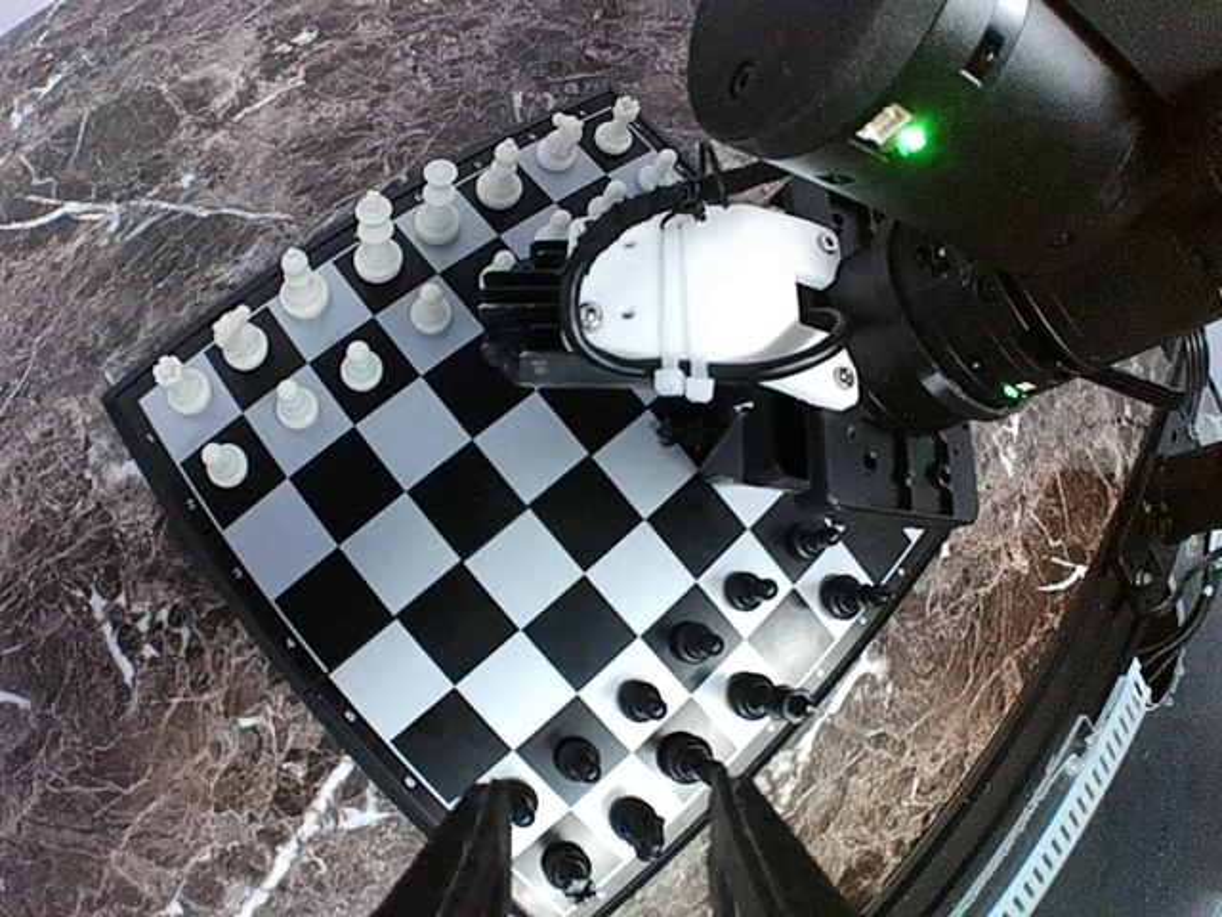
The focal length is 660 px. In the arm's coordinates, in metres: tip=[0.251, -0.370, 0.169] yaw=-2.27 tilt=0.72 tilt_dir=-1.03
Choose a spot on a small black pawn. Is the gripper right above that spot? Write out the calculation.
Small black pawn: at (749, 591)
Going straight down, the gripper lands at: (501, 709)
Gap right in the picture ~ 0.094 m
Gap up in the picture ~ 0.042 m
Picture right, in the arm's axes = (cos(yaw), sin(yaw)) = (cos(-2.27), sin(-2.27)) = (-0.644, -0.765)
Picture up, in the arm's axes = (-sin(yaw), cos(yaw)) = (0.765, -0.644)
Move = gap right * picture right + gap up * picture up = 0.094 * (-0.644, -0.765) + 0.042 * (0.765, -0.644) = (-0.028, -0.099) m
New position = tip + move = (0.251, -0.370) + (-0.028, -0.099) = (0.223, -0.469) m
Length of the move = sqrt((-0.028)**2 + (-0.099)**2) = 0.103 m
Lined up (within 0.02 m)? 0.103 >= 0.02, so no
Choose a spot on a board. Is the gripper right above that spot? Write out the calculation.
Board: at (455, 558)
Going straight down, the gripper lands at: (501, 709)
Gap right in the picture ~ -0.017 m
Gap up in the picture ~ 0.054 m
Picture right, in the arm's axes = (cos(yaw), sin(yaw)) = (cos(-2.27), sin(-2.27)) = (-0.644, -0.765)
Picture up, in the arm's axes = (-sin(yaw), cos(yaw)) = (0.765, -0.644)
Move = gap right * picture right + gap up * picture up = -0.017 * (-0.644, -0.765) + 0.054 * (0.765, -0.644) = (0.052, -0.022) m
New position = tip + move = (0.251, -0.370) + (0.052, -0.022) = (0.303, -0.392) m
Length of the move = sqrt(0.052**2 + (-0.022)**2) = 0.056 m
Lined up (within 0.02 m)? 0.056 >= 0.02, so no
